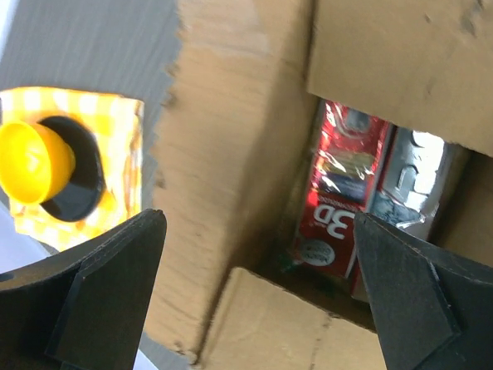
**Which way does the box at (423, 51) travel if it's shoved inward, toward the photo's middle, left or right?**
left

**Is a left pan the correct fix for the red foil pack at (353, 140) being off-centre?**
no

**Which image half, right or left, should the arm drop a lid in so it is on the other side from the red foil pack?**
left

